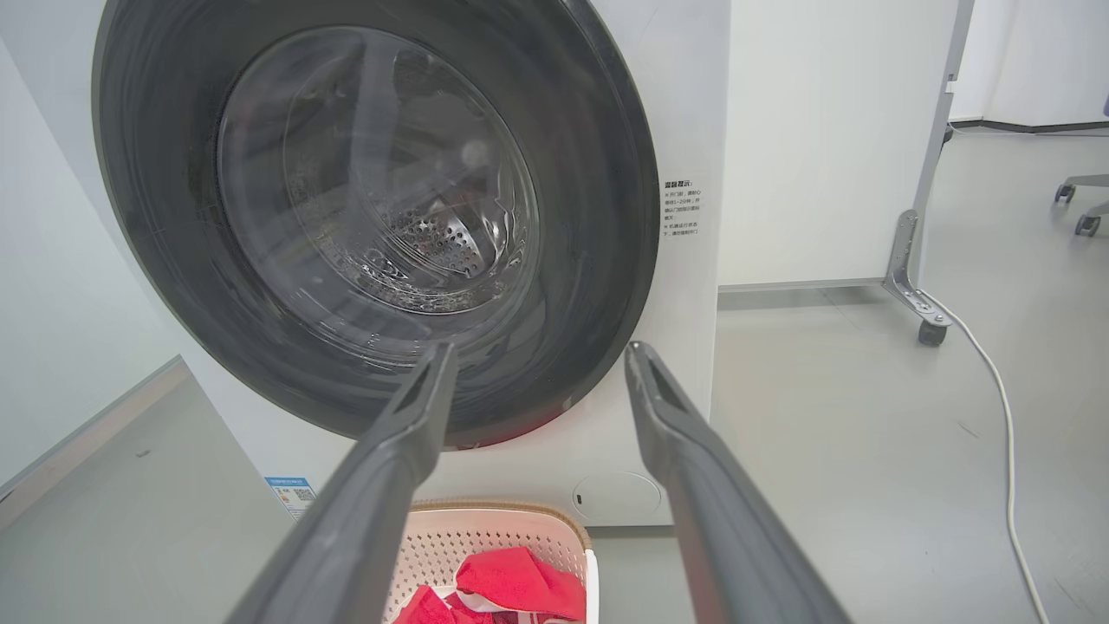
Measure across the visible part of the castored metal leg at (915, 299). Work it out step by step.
True span ≈ 25.7 cm
Opposite edges: (895, 232), (930, 345)
Span in the image = √((930 - 895)² + (345 - 232)²) = 118 px
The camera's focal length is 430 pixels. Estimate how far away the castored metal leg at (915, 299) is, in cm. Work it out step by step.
Depth = focal length × true span / span in the image = 430 × 25.7 / 118 = 93.7 cm
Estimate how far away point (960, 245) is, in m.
1.233
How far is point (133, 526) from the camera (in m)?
0.735
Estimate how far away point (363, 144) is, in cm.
38.0
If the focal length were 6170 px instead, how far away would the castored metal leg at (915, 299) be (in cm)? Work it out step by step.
Depth = focal length × true span / span in the image = 6170 × 25.7 / 118 = 1343.8 cm
